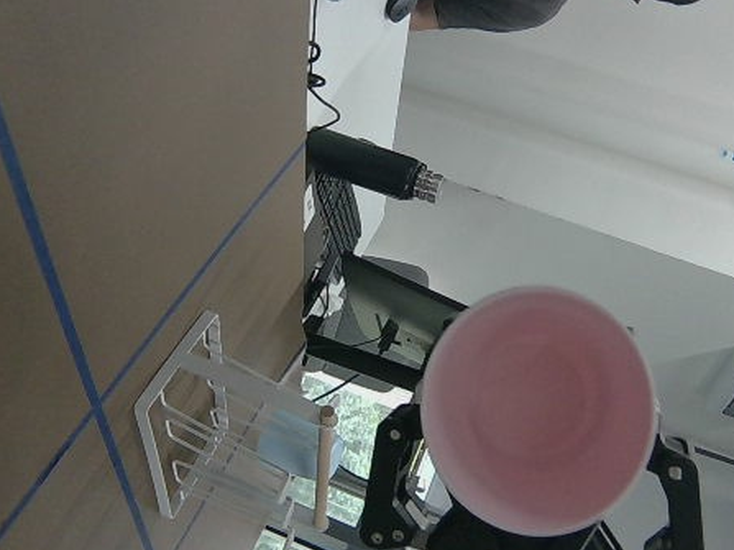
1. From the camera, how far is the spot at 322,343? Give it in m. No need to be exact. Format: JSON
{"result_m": 1.35}
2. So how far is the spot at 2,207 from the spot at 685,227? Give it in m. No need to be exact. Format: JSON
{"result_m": 2.38}
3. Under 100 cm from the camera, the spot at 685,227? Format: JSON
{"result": false}
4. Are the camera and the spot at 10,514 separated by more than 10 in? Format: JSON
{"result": true}
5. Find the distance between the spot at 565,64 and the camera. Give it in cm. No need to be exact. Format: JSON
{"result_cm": 284}
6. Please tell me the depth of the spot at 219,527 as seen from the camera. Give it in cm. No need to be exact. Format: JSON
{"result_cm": 112}
